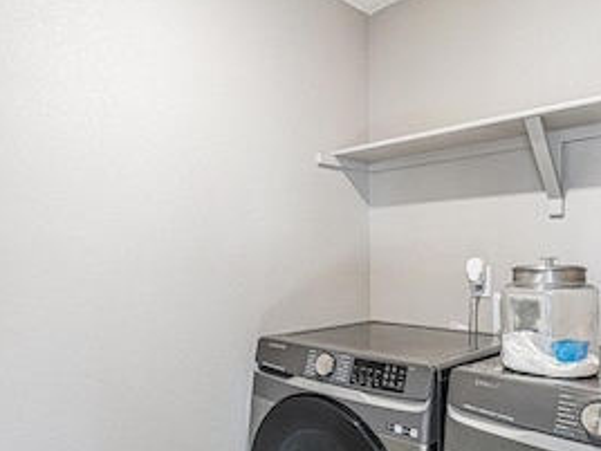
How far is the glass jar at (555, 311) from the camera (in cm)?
132.8
